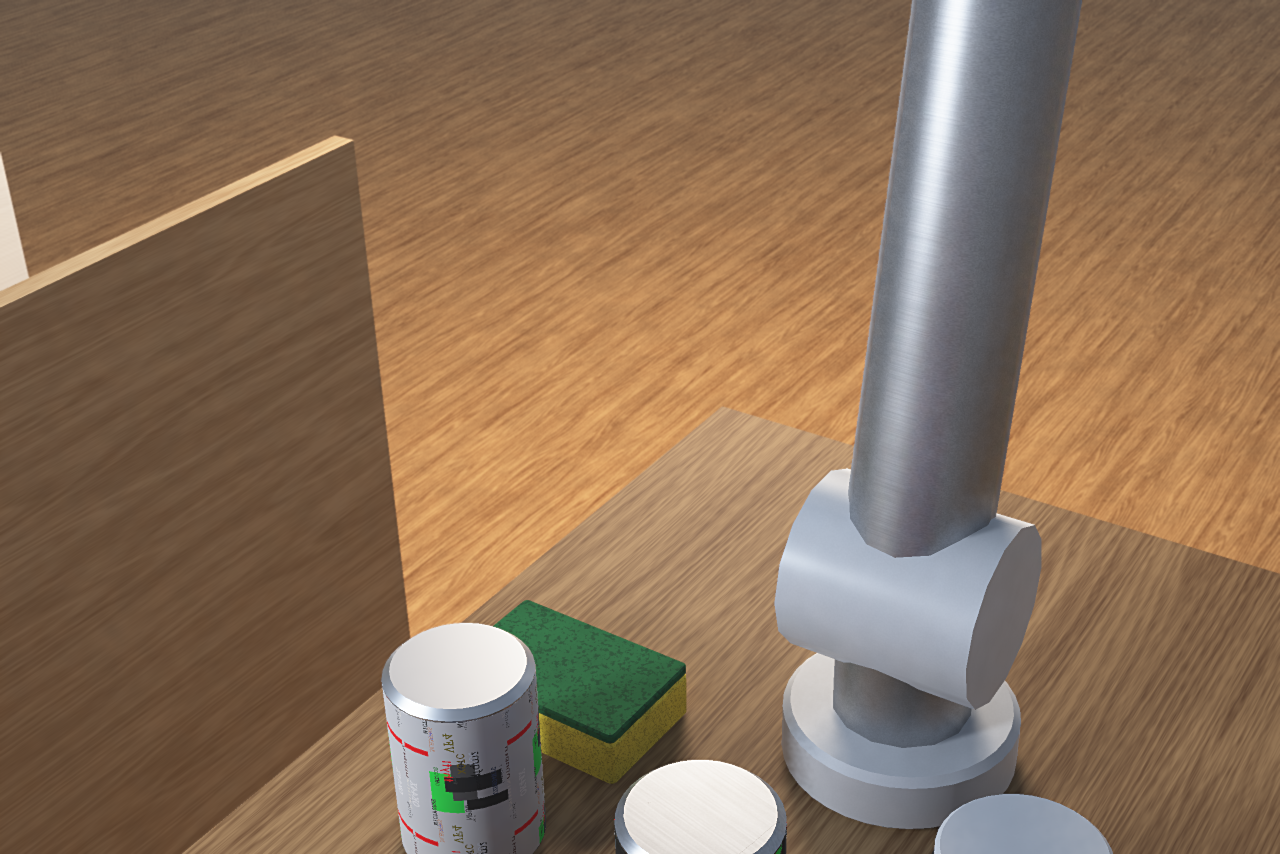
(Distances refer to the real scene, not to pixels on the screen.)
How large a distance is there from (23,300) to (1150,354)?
7.371ft

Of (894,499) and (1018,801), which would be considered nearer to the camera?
(1018,801)

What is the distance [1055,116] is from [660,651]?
1.329ft

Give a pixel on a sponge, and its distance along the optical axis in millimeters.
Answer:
(597, 691), 923 millimeters

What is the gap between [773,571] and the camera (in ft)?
3.524

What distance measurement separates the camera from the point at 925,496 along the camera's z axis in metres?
0.814

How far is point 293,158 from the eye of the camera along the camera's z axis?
1332 mm

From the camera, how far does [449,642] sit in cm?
84.0

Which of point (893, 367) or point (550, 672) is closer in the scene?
point (893, 367)

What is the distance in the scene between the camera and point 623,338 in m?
3.067

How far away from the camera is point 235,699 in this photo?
1423 millimetres

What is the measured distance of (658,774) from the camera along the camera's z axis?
75.5cm

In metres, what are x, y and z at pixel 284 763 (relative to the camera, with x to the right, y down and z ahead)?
(-0.312, 0.295, 1.503)

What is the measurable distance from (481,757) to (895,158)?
1.114ft

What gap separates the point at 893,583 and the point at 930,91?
0.234m

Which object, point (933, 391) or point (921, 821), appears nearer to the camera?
point (933, 391)

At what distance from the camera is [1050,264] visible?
328.9 centimetres

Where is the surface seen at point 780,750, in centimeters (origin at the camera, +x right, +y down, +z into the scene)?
(7.6, 17.6, 93.0)
